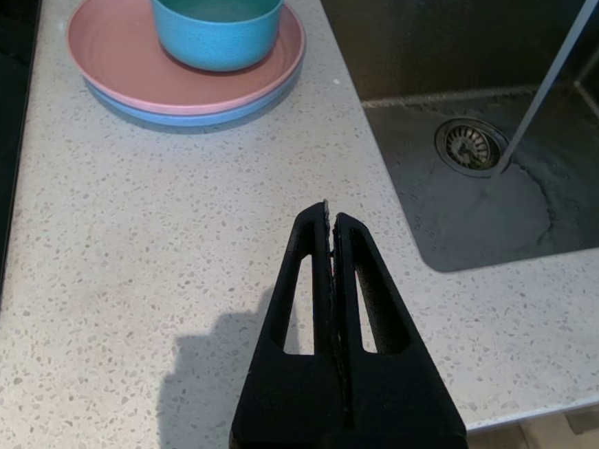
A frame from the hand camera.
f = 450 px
With 12 o'clock as straight ahead, which is closer to the direction of the pink plate @ column 124, row 63 for a viewer at the camera looking where it looks: 3 o'clock or 9 o'clock? Answer: 9 o'clock
If this photo were printed as a transparency, would the pink plate @ column 124, row 63 appear on the left or right when viewed face-down? Answer: right
Which way should the drain strainer slide to get closer to the centre of the photo, right or left? Answer: left
